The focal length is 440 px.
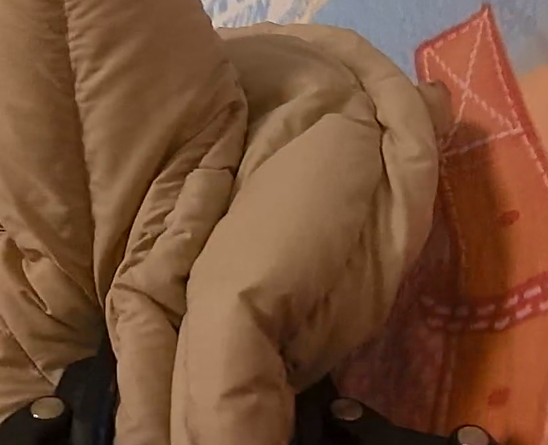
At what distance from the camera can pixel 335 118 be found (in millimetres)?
96

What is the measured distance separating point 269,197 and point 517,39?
13.9 cm

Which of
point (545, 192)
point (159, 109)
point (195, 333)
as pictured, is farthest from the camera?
point (545, 192)

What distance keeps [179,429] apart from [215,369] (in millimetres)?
13

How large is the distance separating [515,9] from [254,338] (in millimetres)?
179

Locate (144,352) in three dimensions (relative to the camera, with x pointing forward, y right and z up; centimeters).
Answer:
(7.8, -2.4, -2.5)

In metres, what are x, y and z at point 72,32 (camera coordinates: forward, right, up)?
(0.086, -0.046, 0.045)

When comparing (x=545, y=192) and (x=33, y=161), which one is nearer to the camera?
(x=33, y=161)

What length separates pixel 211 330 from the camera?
0.071m

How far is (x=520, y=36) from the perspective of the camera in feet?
0.481

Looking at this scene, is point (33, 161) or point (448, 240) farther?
point (448, 240)

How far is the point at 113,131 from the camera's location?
91 mm

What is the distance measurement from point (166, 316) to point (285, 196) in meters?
0.034

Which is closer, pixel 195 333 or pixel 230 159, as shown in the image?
pixel 195 333

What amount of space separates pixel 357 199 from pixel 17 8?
0.091 m

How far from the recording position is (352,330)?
0.086 m

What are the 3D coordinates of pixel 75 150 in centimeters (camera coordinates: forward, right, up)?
(9.1, -4.5, 1.7)

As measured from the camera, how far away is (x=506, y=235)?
0.121 metres

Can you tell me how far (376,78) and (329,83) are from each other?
14 millimetres

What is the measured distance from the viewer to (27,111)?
8.7cm

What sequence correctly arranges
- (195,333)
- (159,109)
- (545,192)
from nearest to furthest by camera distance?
(195,333) → (159,109) → (545,192)

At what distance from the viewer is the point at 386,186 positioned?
0.305 ft

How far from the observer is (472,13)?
0.559 feet
